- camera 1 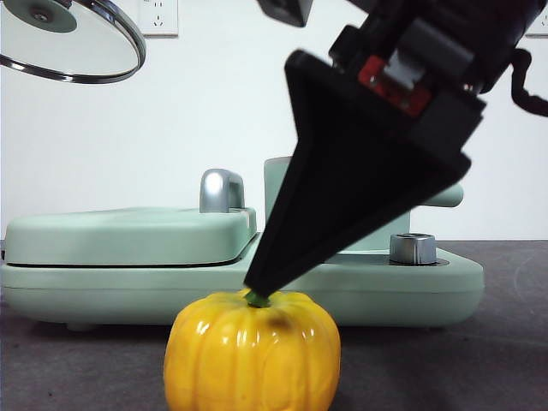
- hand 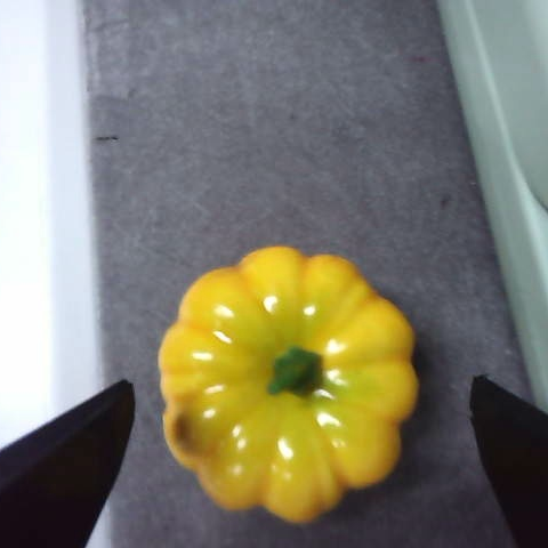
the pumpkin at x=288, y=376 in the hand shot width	0.07 meters
